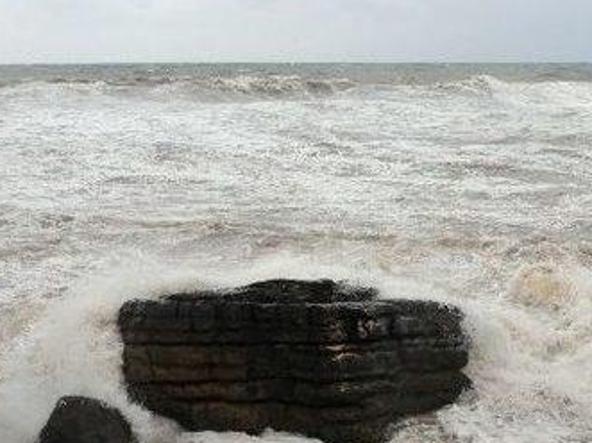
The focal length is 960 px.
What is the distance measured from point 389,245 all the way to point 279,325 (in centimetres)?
450

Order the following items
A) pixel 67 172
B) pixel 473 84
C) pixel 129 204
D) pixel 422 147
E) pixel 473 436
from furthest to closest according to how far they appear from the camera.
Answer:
pixel 473 84 > pixel 422 147 > pixel 67 172 > pixel 129 204 > pixel 473 436

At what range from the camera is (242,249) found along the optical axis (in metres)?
9.38

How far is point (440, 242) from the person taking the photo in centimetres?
949

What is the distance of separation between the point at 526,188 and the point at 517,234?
11.2ft

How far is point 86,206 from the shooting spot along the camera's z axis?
38.1 ft

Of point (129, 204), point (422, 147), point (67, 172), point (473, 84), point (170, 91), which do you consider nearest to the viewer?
point (129, 204)

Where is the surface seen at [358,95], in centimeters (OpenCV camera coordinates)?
(202, -407, 3073)

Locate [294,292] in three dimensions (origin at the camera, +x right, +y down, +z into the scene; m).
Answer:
(-0.01, 0.39, 5.28)

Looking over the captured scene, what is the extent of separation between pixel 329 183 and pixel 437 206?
2372 mm

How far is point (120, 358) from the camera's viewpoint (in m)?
5.68

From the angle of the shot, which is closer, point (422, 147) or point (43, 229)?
point (43, 229)

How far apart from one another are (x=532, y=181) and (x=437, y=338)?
28.4 ft

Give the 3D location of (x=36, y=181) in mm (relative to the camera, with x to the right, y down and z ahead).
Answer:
(-3490, -550, 13345)

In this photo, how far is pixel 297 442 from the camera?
4.97 m

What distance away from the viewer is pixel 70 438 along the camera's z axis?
194 inches

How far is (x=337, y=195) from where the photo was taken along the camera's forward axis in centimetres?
1247

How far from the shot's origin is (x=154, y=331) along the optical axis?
17.5ft

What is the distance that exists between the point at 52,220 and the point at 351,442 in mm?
6511

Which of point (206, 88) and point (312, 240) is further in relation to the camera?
point (206, 88)

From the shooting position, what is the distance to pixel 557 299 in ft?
24.2

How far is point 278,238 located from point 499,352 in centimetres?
411

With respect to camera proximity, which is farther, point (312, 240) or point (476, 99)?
point (476, 99)
